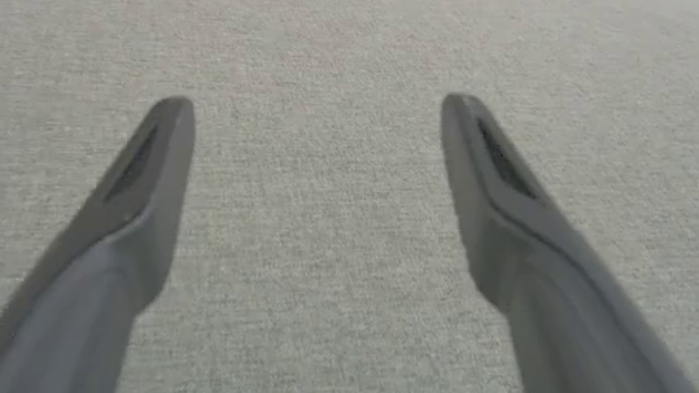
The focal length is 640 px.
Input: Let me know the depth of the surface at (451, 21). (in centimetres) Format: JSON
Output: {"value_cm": 32.4}
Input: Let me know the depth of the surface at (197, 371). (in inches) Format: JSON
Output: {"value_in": 6.2}
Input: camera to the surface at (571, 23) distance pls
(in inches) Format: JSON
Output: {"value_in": 14.0}
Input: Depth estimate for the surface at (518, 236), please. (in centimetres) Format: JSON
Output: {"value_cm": 8.2}
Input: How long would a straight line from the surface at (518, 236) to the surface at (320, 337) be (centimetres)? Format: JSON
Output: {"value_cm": 9.9}
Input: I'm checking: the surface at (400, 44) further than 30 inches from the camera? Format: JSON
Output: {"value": false}
